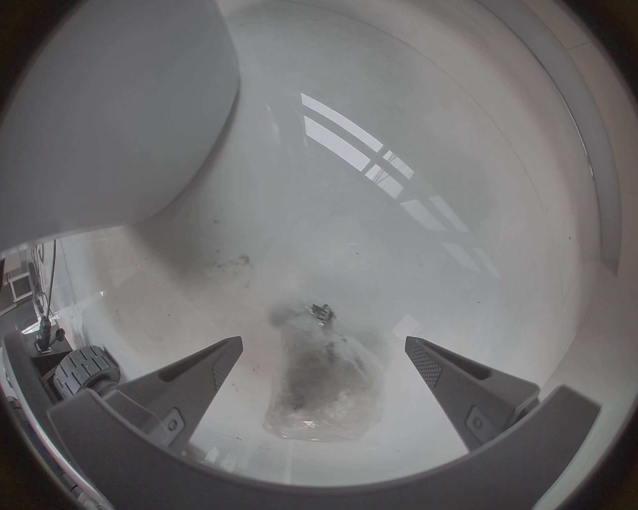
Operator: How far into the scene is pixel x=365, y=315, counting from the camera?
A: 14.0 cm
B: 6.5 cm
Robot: A
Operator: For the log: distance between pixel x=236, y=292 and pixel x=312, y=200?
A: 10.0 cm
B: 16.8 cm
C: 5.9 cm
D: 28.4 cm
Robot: A
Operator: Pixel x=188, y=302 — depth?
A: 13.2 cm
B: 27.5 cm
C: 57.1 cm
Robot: A
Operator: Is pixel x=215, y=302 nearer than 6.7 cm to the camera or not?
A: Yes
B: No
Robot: B
